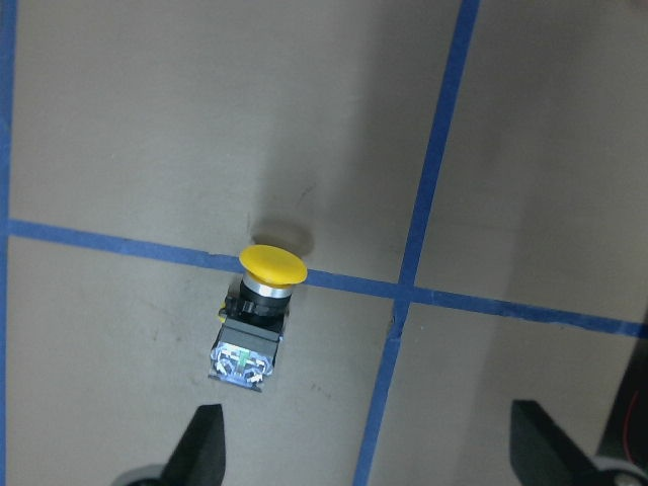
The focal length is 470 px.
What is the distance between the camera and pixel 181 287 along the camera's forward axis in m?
0.286

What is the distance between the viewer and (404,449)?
1.043ft

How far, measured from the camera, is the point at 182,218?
276 millimetres

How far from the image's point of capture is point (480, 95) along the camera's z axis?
263 mm

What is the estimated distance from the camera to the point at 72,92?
257mm

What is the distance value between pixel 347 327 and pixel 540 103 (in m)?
0.173

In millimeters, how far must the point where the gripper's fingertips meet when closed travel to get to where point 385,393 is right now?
155

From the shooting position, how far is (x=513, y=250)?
11.26 inches

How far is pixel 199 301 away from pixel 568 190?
0.759 feet

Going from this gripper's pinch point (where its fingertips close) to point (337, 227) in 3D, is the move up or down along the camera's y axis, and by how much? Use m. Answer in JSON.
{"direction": "up", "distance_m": 0.068}

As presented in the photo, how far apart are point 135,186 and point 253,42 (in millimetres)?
105

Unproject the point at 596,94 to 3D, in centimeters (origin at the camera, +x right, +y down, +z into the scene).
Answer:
(15.3, -8.5, 26.5)

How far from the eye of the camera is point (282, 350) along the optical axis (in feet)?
0.980

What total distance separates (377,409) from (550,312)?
127mm

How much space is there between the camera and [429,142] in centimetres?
26.9

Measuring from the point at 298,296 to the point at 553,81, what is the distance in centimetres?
19.2

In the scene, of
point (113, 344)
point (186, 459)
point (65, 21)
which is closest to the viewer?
point (186, 459)

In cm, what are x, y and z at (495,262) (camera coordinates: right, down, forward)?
(10.3, 1.1, 28.8)

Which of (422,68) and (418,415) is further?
(418,415)

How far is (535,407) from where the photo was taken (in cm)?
13.7

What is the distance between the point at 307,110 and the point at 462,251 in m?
0.124

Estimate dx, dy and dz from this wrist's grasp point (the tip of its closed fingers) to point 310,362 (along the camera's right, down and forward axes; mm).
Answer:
(-23, 18, 141)

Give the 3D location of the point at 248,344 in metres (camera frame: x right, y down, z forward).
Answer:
(-0.044, 0.056, 0.265)

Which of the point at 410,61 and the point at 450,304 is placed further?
the point at 450,304

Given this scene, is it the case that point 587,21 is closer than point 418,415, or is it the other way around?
point 587,21

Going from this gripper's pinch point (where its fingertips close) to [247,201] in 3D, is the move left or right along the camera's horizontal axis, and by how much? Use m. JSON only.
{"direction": "left", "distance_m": 0.059}

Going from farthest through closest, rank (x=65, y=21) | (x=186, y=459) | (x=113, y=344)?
(x=113, y=344)
(x=65, y=21)
(x=186, y=459)
